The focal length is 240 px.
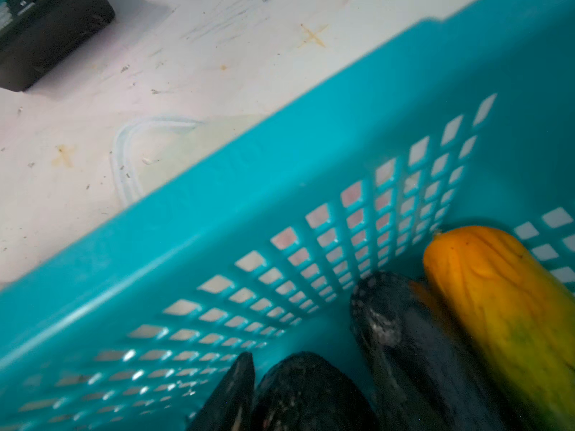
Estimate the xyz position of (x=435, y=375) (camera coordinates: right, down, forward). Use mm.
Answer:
(51, 52, 77)

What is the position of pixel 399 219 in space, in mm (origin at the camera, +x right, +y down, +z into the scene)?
(43, 2, 89)

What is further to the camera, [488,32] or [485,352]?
[485,352]

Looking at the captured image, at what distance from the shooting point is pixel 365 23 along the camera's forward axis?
0.191 m

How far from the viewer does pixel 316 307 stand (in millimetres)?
119

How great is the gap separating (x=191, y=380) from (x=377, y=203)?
0.106 m

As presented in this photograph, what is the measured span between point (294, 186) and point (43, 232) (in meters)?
0.232

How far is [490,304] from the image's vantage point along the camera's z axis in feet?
0.275

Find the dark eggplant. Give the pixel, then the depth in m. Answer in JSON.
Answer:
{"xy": [415, 365], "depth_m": 0.081}

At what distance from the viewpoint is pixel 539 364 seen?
72mm

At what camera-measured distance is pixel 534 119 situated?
6.8cm

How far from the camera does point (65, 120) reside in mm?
226

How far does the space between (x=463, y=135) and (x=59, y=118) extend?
11.61 inches

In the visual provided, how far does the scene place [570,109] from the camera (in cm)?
6.3

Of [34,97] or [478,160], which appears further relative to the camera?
[34,97]

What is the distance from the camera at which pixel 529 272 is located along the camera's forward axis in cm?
8.4

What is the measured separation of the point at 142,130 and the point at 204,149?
5.8 centimetres

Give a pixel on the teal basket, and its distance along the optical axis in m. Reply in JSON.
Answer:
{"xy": [295, 167], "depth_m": 0.050}

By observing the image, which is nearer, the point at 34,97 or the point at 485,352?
the point at 485,352
